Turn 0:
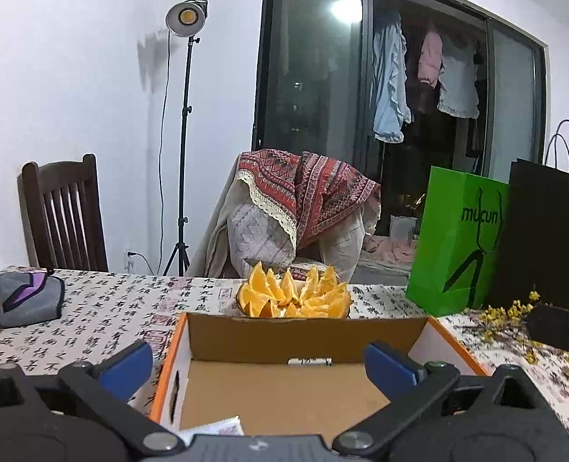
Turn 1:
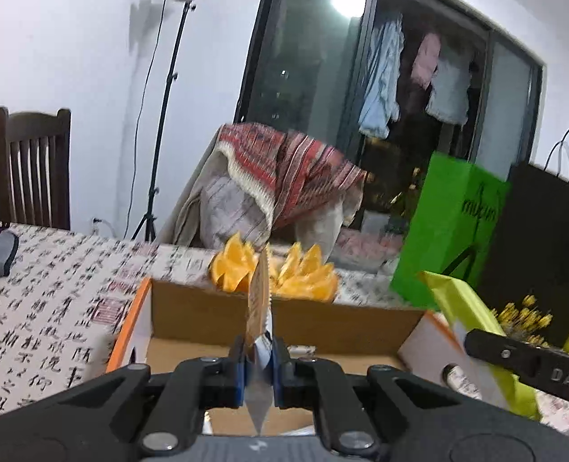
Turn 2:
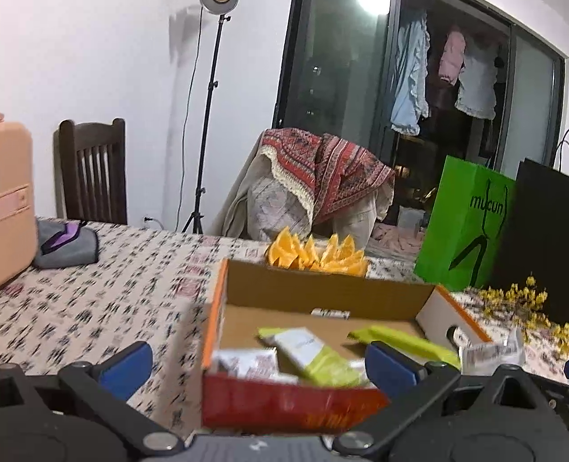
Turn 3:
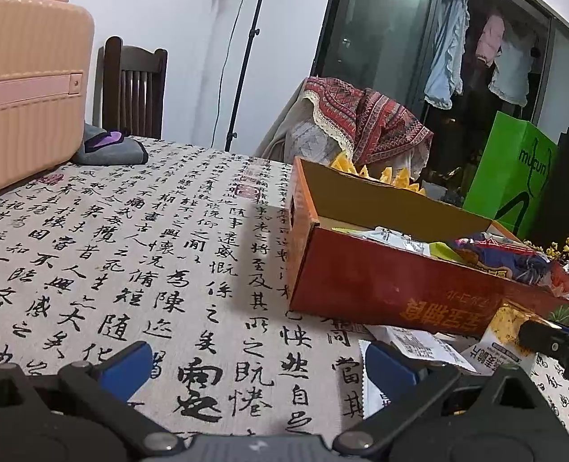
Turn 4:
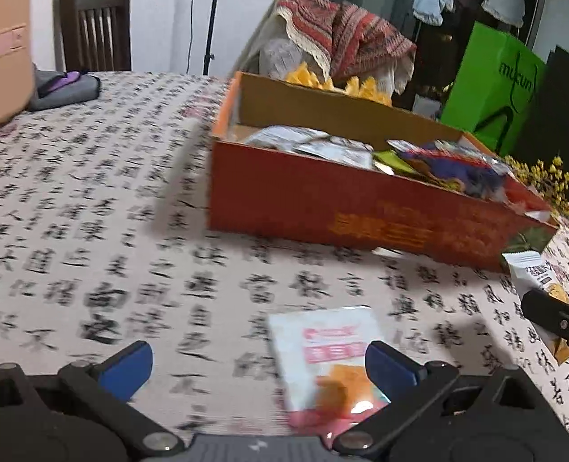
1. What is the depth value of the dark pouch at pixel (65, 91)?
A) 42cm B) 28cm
A)
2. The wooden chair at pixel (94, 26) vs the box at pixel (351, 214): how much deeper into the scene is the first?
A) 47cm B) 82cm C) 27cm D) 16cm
A)
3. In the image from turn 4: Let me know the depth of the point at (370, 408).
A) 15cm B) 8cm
A)
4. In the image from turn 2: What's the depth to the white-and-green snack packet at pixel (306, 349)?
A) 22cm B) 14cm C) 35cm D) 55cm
C)
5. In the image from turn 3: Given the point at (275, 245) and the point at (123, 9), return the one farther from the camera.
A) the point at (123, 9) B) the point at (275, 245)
A)
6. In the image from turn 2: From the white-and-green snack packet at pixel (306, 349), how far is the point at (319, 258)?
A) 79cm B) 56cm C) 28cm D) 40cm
C)
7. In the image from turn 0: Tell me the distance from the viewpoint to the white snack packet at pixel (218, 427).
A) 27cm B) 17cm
A)
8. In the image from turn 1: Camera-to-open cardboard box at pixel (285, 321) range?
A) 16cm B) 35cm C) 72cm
B)
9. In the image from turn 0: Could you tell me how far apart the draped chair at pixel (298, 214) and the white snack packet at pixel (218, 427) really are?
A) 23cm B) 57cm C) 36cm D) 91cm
D)
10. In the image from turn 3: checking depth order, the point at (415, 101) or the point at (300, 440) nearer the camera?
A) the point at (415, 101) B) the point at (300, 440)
B)
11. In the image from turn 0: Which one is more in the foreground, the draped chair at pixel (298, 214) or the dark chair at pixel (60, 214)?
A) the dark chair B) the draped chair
A)
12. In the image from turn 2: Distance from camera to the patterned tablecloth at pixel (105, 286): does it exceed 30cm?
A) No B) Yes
B)
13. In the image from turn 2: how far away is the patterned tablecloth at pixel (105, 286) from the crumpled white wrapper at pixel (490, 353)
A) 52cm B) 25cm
A)
